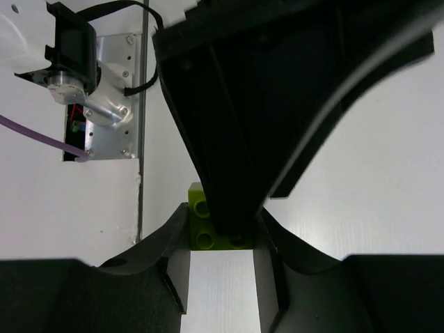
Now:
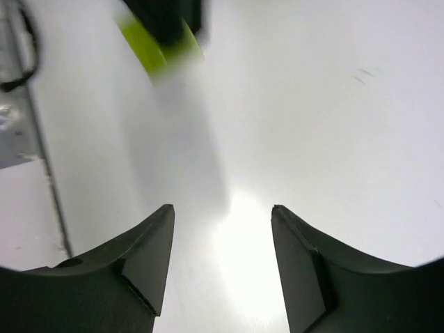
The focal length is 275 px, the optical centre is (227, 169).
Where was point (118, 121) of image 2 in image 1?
hidden
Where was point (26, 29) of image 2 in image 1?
[155, 46]
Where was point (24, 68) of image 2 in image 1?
[145, 78]
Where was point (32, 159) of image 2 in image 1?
[131, 157]
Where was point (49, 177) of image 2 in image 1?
[140, 176]
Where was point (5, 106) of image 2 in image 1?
[122, 108]
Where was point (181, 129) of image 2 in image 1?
hidden
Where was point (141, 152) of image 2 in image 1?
hidden
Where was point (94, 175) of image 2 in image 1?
[177, 184]
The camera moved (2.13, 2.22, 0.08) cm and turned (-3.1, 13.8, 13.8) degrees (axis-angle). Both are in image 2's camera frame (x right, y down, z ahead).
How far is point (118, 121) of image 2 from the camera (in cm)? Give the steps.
In image 1: hidden, so can't triangulate
Depth ≈ 38.4 cm
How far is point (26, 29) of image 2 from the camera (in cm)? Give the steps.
In image 1: (155, 46)
Lens distortion: small
Corrected for the turn = (155, 46) rotated by (3.1, -13.8, -13.8) degrees = (41, 45)
Parallax in y = 45 - 29 = 16 px
Pixels from centre = 45 - 169 = -124 px
Depth = (focal length · move down - pixels from centre · move ahead) / parallax = (275 · 2.22 - (-124) · 0.08) / 16 = (610.5 - (-9.92)) / 16 = 620.42 / 16 = 38.8 cm
